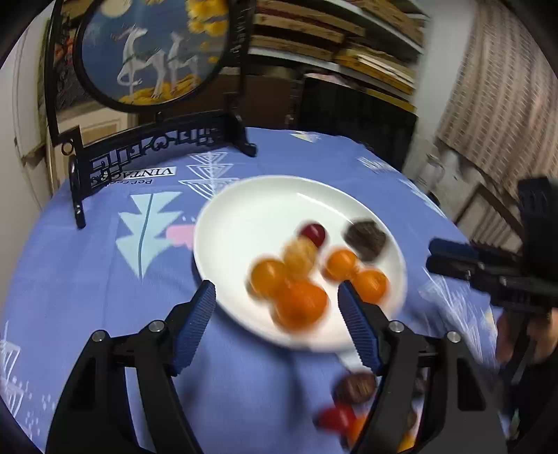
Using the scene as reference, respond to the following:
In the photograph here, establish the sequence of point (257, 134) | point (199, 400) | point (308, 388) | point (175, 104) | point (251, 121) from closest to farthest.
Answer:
point (199, 400)
point (308, 388)
point (175, 104)
point (257, 134)
point (251, 121)

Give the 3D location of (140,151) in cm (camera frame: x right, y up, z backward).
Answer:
(-25.2, 14.6, -32.0)

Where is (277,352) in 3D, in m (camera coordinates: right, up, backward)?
(0.001, -0.111, -0.173)

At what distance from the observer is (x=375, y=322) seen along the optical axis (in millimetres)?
78

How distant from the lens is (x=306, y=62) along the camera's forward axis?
3.126 ft

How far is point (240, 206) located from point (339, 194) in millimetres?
157

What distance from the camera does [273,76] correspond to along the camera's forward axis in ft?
3.310

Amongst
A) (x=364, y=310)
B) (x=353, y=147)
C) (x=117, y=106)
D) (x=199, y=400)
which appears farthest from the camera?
(x=353, y=147)

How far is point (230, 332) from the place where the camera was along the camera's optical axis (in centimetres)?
17.9

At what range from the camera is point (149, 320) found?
0.167 meters

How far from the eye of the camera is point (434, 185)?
4.017 ft

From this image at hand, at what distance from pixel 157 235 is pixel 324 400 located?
0.263 metres

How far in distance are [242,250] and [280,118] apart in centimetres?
110.0

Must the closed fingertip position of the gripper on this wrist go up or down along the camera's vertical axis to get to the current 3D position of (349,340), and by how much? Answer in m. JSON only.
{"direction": "down", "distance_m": 0.059}

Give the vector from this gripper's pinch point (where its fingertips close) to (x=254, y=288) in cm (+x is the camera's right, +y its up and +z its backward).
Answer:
(-2.0, -2.0, -6.2)

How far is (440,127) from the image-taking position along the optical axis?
3.560ft

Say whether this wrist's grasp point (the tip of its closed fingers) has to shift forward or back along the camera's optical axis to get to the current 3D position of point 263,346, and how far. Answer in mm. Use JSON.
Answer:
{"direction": "forward", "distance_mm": 45}

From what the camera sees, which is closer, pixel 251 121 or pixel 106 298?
pixel 106 298

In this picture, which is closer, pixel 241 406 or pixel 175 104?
pixel 241 406

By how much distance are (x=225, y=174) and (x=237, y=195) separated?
12.0cm

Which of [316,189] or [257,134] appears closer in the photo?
[316,189]

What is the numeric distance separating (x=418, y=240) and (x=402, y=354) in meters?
0.354

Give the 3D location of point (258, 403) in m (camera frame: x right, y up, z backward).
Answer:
(-0.015, -0.144, -0.134)

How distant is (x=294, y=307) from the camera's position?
16.6 cm

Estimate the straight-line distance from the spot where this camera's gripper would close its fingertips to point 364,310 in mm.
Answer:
60

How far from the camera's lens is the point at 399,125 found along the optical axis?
1254 millimetres

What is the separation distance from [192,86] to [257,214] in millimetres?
282
